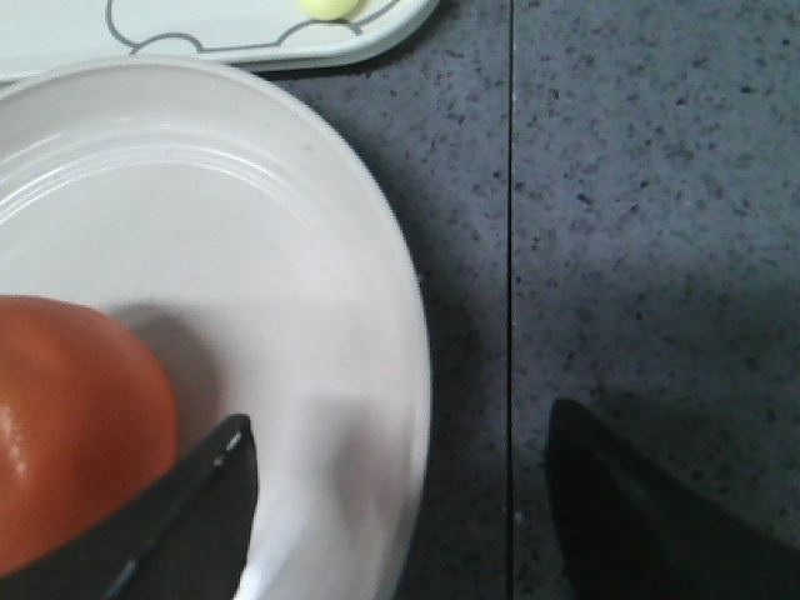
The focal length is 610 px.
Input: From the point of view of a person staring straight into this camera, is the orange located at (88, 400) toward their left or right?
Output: right
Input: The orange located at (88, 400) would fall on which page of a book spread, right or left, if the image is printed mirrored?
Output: right
